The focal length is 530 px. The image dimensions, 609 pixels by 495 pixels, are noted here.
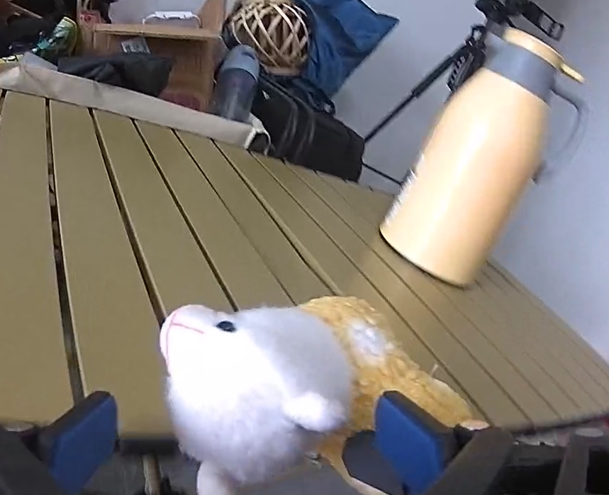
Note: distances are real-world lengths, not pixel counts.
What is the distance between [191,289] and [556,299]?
2.383 meters

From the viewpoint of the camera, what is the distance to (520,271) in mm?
2552

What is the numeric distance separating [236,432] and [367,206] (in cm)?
66.6

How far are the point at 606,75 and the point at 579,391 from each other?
7.594ft

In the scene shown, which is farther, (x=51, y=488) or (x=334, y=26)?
(x=334, y=26)

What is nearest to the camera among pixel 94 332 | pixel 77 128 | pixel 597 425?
pixel 94 332

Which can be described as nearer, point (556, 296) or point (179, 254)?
point (179, 254)

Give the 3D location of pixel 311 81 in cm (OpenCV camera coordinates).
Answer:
(2.1, -38.5, 119.3)

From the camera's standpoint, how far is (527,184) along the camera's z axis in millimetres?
618

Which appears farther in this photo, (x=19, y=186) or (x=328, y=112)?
(x=328, y=112)

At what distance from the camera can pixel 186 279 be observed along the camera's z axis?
14.77 inches

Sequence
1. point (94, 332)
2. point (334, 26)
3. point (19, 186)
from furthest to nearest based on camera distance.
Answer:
point (334, 26) > point (19, 186) > point (94, 332)

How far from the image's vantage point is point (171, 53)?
32.41 inches

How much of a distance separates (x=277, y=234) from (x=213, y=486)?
0.390m

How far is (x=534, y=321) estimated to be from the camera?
676 millimetres

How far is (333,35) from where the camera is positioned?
1160 millimetres

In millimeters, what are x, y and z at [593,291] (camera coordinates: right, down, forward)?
(1345, 189, 2193)

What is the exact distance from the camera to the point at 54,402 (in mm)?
218

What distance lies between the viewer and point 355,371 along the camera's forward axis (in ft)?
0.626

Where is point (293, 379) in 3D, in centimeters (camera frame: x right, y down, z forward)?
(-0.3, 3.9, 15.3)

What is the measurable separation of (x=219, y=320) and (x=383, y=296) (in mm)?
370

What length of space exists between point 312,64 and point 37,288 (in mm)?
1016

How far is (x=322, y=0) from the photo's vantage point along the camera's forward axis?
3.850 ft
